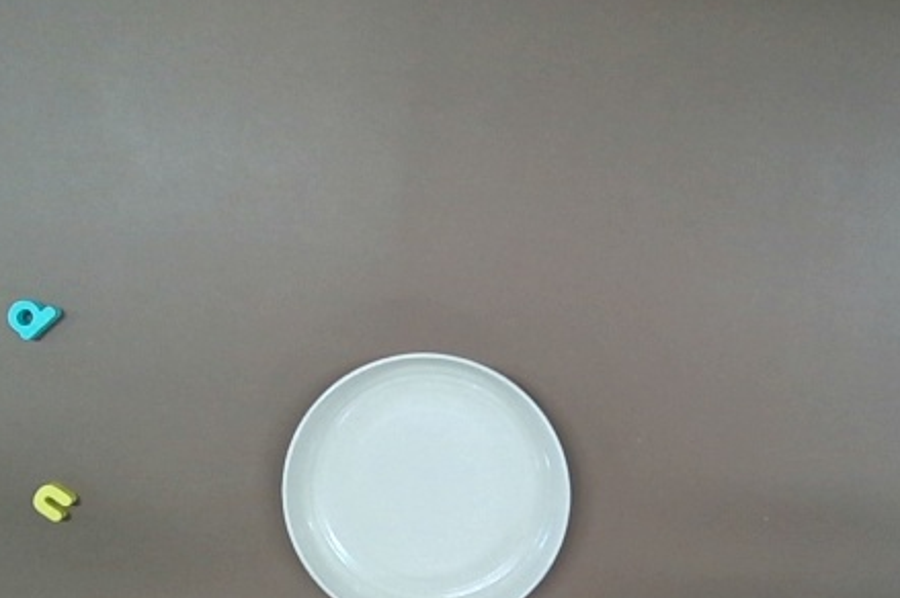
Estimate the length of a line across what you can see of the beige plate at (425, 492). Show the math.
Actual size ≈ 20.0 cm
Edges: (281, 493), (570, 493)
Size in pixels = 570 − 281 = 289 px
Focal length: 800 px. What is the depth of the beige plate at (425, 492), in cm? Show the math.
Distance = focal length × actual size / size in pixels = 800 × 20.0 / 289 = 55.4 cm
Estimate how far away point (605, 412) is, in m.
0.56
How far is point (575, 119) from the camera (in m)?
0.53
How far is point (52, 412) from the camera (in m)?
0.57
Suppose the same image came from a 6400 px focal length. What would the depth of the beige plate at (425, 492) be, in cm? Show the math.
Distance = focal length × actual size / size in pixels = 6400 × 20.0 / 289 = 442.9 cm
